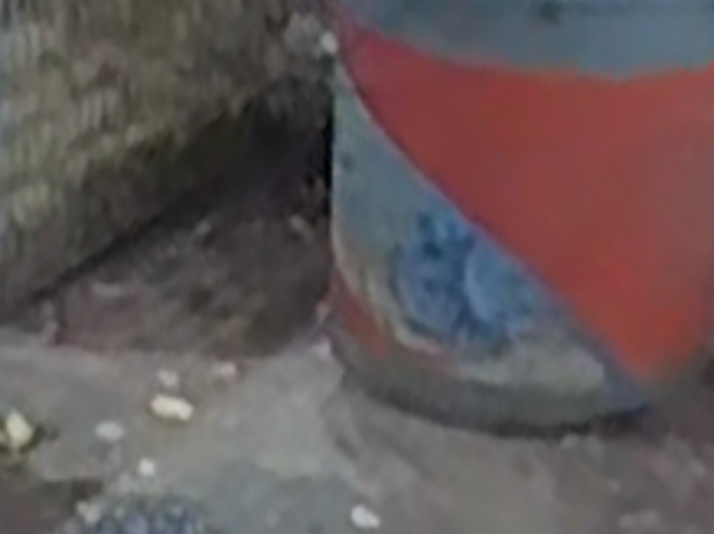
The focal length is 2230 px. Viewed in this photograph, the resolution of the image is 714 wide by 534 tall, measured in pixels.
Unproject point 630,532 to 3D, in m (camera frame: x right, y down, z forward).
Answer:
(0.163, 0.158, 1.332)

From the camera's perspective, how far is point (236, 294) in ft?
4.989

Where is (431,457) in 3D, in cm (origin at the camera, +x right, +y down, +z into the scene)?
(4.6, 11.8, 137.6)

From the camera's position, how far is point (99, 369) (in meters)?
1.456

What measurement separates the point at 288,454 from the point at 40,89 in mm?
303

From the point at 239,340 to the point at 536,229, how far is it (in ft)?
0.755

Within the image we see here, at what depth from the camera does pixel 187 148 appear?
5.359 feet

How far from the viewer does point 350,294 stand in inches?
57.53

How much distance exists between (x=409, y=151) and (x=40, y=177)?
27.8 cm

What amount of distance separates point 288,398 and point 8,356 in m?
0.208

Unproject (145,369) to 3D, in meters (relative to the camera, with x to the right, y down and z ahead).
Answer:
(-0.138, 0.067, 1.448)

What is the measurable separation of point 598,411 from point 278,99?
420mm

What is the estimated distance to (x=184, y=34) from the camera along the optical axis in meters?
1.614

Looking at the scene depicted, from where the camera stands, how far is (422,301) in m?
1.393

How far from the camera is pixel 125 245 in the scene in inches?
62.51

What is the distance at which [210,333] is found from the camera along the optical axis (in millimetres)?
1478

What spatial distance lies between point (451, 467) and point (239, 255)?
28.5 cm

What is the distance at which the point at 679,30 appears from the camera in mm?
1283
